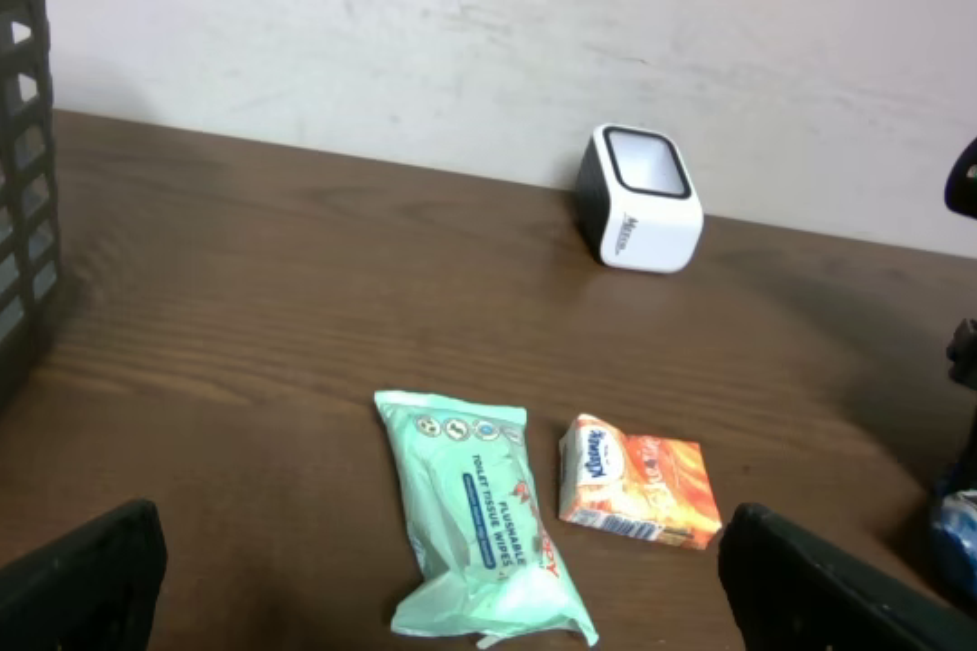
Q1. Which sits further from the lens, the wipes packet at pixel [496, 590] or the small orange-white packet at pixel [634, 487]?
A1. The small orange-white packet

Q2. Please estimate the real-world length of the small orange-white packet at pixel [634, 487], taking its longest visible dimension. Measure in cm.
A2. Approx. 7.5 cm

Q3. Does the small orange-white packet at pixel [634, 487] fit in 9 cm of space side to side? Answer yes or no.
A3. Yes

